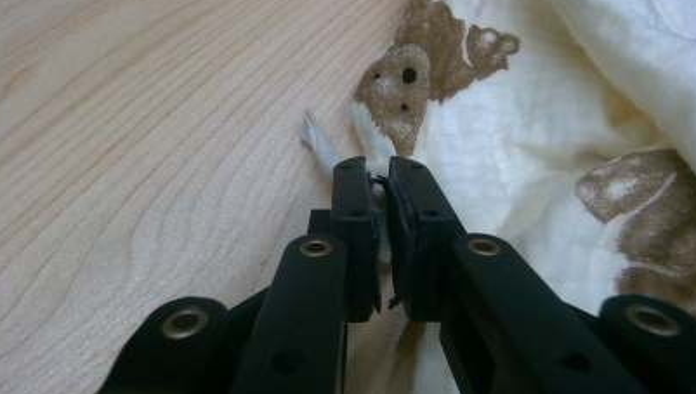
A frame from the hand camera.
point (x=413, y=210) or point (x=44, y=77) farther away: point (x=44, y=77)
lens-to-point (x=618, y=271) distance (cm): 9.3
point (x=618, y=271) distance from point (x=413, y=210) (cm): 5.8
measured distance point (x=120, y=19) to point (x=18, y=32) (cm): 3.3
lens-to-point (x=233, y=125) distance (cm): 12.1
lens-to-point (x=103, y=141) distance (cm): 11.7
